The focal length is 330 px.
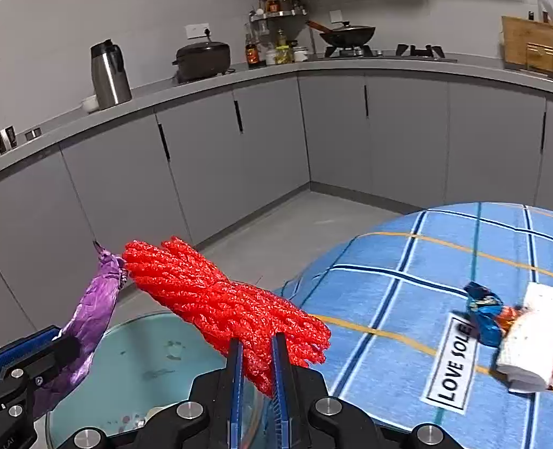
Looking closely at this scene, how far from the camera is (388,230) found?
397mm

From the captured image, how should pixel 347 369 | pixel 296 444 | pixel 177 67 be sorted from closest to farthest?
pixel 296 444
pixel 347 369
pixel 177 67

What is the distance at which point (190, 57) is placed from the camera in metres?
1.493

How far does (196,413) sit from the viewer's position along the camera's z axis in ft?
0.236

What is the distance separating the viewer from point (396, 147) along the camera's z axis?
4.864 ft

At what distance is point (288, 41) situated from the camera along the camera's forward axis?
7.027 feet

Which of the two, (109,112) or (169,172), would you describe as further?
(169,172)

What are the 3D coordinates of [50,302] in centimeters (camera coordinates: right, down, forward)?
(-85.5, 27.8, 102.7)

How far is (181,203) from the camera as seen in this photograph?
1383 millimetres

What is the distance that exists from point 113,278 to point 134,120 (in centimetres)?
109.9

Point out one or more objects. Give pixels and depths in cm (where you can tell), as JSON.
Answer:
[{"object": "blue wrapper", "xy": [485, 313], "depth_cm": 22.5}, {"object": "red foam net", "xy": [224, 302]}, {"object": "white paper roll", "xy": [531, 340], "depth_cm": 18.9}]

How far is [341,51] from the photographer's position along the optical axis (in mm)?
1671

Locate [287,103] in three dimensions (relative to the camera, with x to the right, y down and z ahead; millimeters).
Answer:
(66, -644, 1682)

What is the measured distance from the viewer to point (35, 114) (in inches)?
49.46

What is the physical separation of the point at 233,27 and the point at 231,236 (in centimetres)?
141.0

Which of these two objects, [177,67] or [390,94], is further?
[177,67]

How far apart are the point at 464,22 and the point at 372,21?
585 millimetres

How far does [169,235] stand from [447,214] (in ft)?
3.901
